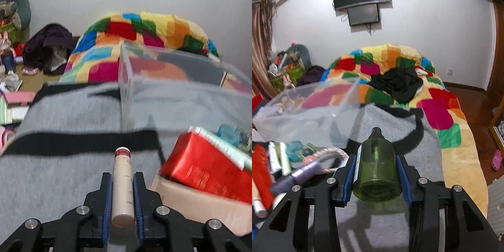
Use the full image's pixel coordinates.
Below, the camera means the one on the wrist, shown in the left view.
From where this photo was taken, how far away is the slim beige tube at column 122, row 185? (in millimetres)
100
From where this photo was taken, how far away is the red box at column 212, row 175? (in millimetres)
144
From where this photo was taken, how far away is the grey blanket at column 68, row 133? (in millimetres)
200
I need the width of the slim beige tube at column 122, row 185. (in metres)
0.012
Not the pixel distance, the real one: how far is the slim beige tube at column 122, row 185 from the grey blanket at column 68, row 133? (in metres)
0.125
